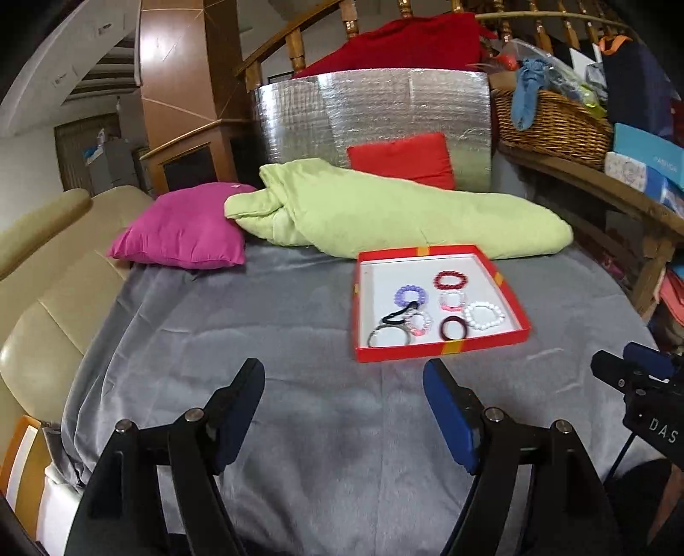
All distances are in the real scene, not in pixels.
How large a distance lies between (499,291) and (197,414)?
0.488 m

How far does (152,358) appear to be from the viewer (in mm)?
417

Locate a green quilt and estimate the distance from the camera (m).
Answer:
[384, 214], 0.534 m

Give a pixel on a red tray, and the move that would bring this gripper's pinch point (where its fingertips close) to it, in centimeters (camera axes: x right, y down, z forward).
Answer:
(431, 350), offset (12.5, 4.4, 21.1)

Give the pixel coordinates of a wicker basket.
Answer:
(551,124)

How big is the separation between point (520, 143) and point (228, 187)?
0.972 meters

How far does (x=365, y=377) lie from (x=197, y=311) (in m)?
0.410

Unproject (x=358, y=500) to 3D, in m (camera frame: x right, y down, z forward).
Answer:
(0.018, 0.216, 0.212)

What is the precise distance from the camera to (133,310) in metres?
0.508

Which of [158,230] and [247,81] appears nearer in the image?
[158,230]

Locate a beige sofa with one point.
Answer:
(38, 277)

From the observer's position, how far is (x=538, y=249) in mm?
494

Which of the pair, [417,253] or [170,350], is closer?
[170,350]

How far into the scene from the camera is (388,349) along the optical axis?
1.128ft

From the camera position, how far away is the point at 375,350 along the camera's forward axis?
34.7 cm

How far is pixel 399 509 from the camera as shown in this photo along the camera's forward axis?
0.647ft

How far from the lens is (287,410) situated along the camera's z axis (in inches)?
12.14

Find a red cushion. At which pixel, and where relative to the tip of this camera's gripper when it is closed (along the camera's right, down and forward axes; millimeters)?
[402, 160], offset (241, -562, 796)

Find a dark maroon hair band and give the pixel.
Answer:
(452, 327)

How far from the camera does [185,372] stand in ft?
1.248

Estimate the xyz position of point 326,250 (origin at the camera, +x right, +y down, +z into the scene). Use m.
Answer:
(-0.033, -0.096, 0.579)
